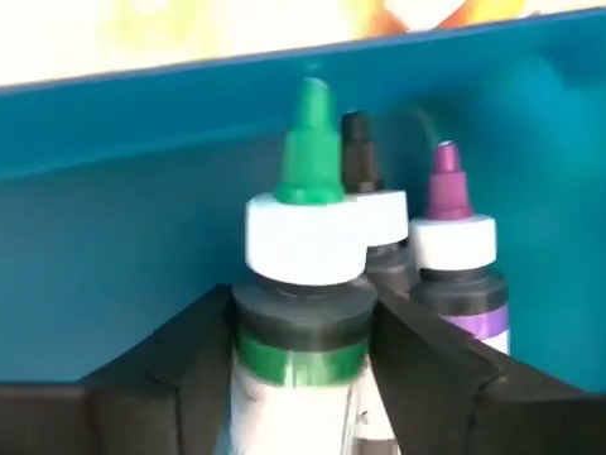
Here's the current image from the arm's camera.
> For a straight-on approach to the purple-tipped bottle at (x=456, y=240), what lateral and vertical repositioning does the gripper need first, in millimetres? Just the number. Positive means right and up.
[47, 12]
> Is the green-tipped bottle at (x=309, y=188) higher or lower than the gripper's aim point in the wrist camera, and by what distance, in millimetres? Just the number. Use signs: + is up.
35
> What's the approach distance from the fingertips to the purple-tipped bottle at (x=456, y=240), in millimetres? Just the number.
14
